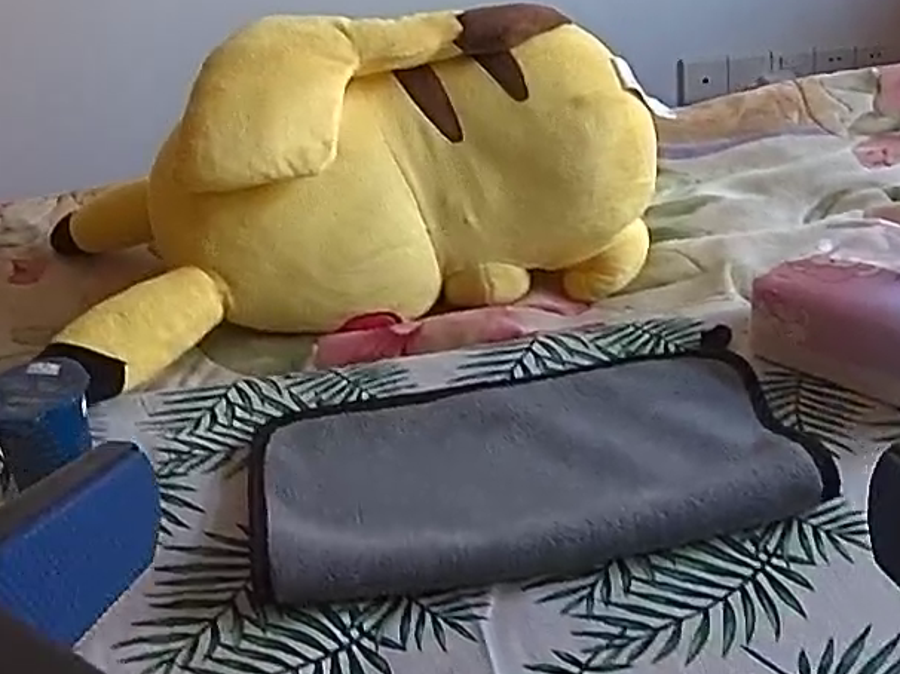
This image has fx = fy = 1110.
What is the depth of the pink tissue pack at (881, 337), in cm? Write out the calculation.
Real size: about 7.9 cm
Edge pixels: (869, 399), (895, 270)
Size in pixels = sqrt((895 - 869)^2 + (399 - 270)^2) = 132 px
Depth = focal length * real size / size in pixels = 1110 * 7.9 / 132 = 66.4 cm
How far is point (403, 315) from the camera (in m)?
0.80
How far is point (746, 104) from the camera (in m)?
1.13
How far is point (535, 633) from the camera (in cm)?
47.0
